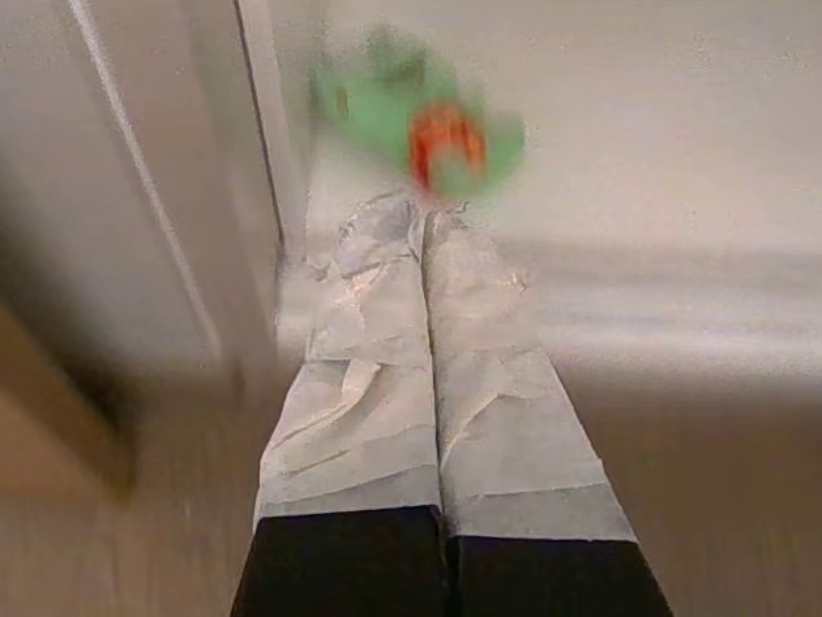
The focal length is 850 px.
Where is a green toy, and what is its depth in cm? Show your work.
Location: (390, 93)
Opposite edges: (345, 58), (500, 178)
Apparent size = √((500 - 345)² + (178 - 58)²) = 196 px
Real size ≈ 17.5 cm
Depth = focal length · real size / apparent size = 850 · 17.5 / 196 = 75.9 cm
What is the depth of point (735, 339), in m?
0.706
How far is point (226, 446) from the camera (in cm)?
75.3
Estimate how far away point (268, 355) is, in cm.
75.0
